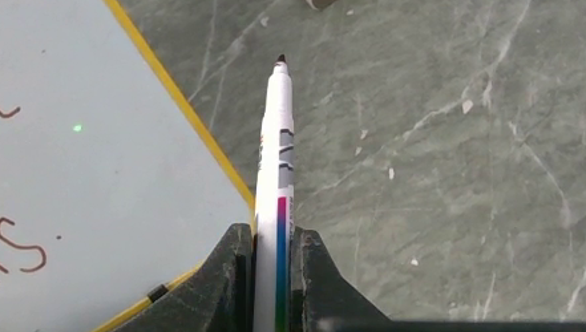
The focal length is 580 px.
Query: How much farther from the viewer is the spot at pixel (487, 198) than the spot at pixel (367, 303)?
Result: The gap is 11.6 inches.
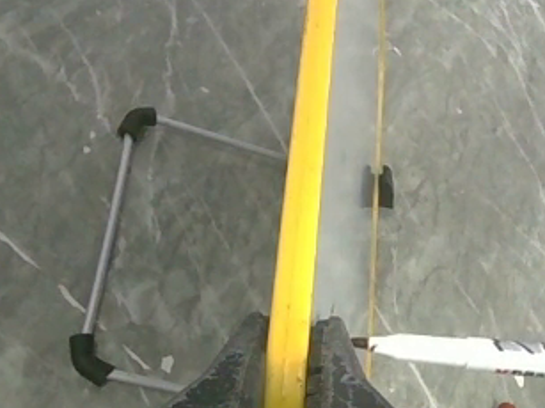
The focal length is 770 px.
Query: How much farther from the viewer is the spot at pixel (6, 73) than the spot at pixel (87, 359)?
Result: The gap is 2.2 inches.
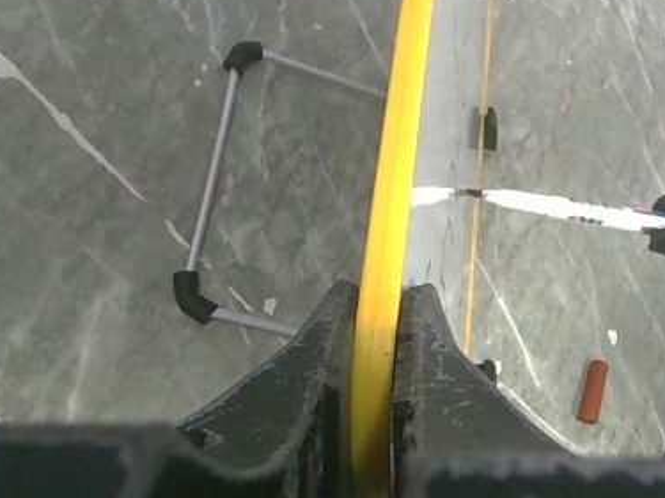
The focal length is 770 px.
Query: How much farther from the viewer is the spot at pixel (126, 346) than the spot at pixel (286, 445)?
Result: The gap is 10.4 inches.
